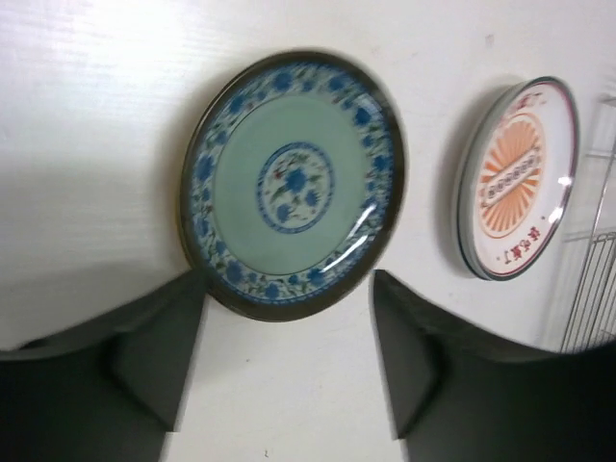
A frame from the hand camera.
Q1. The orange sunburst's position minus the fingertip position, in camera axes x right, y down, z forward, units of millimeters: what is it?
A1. (194, -75, 185)

